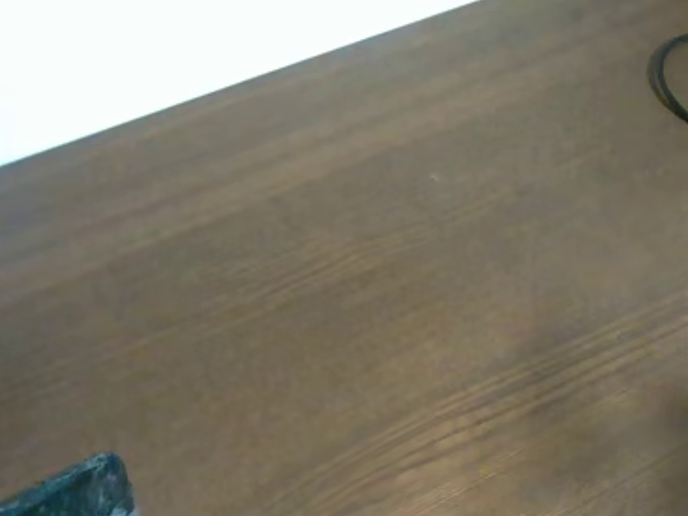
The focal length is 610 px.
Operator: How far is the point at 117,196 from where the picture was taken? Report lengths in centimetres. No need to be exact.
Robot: 58 centimetres
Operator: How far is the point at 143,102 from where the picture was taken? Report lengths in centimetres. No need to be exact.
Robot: 62 centimetres
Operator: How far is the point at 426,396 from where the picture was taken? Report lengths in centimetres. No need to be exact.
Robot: 44 centimetres
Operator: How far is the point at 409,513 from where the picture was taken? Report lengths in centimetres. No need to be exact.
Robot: 40 centimetres
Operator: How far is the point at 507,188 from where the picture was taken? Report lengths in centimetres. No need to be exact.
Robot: 53 centimetres
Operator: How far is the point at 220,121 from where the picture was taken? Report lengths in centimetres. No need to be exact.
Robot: 61 centimetres
